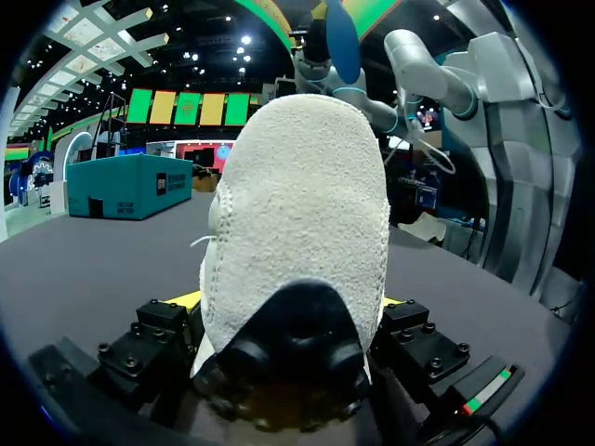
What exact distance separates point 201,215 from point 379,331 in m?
0.444

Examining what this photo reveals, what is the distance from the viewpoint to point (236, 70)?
4.574 meters

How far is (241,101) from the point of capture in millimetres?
5076

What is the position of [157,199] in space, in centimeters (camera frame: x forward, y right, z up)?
(39.9, -32.6, 5.7)

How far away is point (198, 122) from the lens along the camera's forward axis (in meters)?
4.940

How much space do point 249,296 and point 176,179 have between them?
58.3 cm

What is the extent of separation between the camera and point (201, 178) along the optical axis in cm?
288.0

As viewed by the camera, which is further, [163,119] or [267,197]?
[163,119]

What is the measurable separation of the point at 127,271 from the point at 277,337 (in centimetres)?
20.0

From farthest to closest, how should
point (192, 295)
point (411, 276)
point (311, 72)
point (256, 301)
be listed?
point (311, 72) > point (411, 276) > point (192, 295) > point (256, 301)

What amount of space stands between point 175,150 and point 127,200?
6.111m

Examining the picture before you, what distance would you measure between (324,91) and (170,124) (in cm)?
632.3

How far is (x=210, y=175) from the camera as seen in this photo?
9.720 feet

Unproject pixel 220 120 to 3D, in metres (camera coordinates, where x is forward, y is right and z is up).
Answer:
(5.095, -2.118, 3.077)

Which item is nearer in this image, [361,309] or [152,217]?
[361,309]

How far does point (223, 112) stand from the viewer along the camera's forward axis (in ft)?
16.546

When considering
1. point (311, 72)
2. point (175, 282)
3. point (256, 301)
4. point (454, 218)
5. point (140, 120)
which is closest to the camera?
point (256, 301)

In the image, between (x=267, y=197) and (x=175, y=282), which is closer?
(x=267, y=197)

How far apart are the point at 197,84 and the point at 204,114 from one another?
117.8 cm

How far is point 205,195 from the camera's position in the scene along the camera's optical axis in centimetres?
77.1

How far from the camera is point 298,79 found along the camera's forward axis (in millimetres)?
460

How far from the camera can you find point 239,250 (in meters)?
0.052

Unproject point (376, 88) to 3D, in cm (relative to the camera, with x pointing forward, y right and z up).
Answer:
(448.0, 253.6, 399.7)
